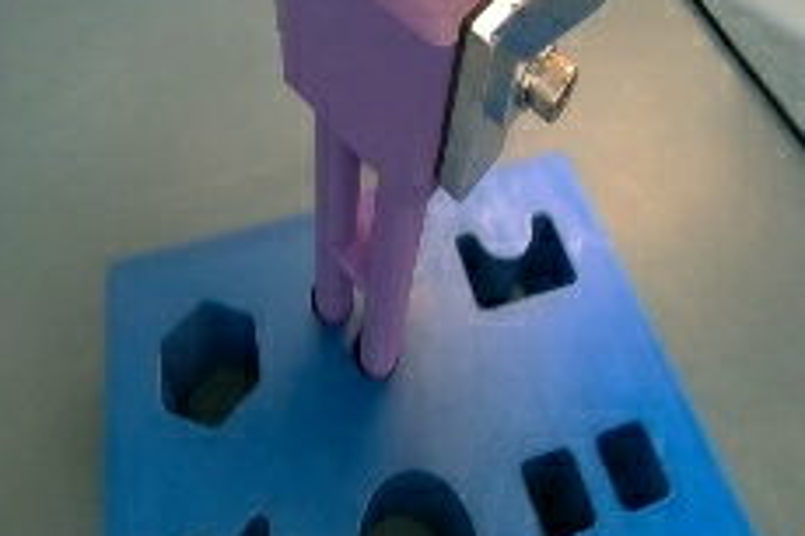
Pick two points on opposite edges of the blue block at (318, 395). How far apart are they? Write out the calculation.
Real span ≈ 23.0 cm
Opposite edges: (110, 395), (684, 395)
Span in pixels = 684 - 110 = 574 px
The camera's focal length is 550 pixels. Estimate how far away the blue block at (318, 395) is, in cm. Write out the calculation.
Distance = focal length × real span / span in pixels = 550 × 23.0 / 574 = 22.0 cm
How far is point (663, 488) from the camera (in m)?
0.207
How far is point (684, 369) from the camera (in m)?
0.281
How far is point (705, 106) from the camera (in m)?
0.376
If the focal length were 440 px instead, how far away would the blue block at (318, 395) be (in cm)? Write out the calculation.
Distance = focal length × real span / span in pixels = 440 × 23.0 / 574 = 17.6 cm
